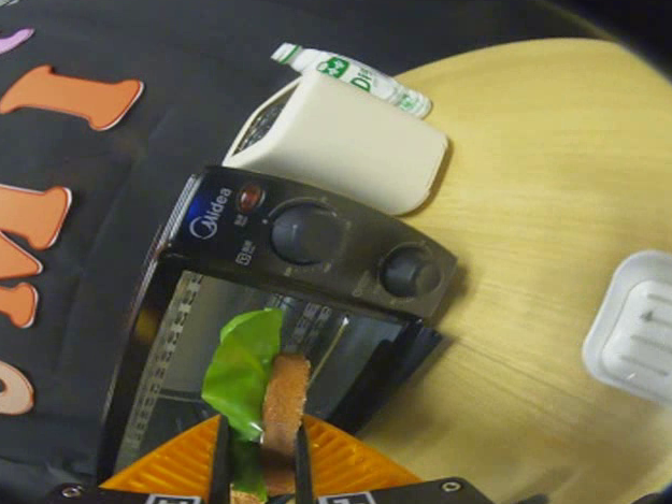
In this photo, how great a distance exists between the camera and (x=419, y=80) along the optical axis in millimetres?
422

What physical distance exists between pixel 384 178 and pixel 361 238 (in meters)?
0.118

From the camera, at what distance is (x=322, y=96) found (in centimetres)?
26.1

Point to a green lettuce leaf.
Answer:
(242, 372)

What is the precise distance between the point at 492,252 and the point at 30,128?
740 millimetres

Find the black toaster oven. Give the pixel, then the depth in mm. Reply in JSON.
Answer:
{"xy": [315, 241], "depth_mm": 189}

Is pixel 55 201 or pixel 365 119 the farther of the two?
pixel 55 201

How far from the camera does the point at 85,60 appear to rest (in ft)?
1.466

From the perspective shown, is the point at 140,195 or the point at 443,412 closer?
the point at 443,412

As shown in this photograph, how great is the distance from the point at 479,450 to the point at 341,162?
0.254m

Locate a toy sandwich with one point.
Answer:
(281, 401)

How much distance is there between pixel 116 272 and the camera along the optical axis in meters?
0.565

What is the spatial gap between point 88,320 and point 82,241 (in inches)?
7.29

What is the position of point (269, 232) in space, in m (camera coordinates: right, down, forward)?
(-0.034, -0.012, 0.179)

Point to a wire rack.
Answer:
(310, 324)

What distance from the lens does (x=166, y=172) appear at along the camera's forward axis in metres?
0.575

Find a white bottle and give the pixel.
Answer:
(359, 76)

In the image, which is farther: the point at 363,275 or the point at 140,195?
the point at 140,195

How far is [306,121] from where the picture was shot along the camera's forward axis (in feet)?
0.858

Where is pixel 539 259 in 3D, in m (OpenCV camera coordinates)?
(0.127, 0.000, 0.192)

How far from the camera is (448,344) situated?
0.219 metres

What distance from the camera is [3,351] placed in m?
0.456

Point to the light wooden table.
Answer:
(563, 178)
